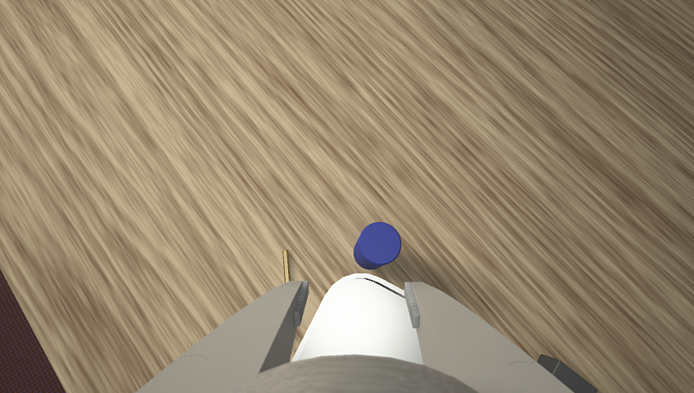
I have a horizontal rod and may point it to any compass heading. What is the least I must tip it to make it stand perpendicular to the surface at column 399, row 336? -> 90 deg
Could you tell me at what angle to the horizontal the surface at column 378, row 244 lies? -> 0 deg
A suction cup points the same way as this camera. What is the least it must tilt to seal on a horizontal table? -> 17 deg
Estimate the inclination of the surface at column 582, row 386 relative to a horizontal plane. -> 0 deg
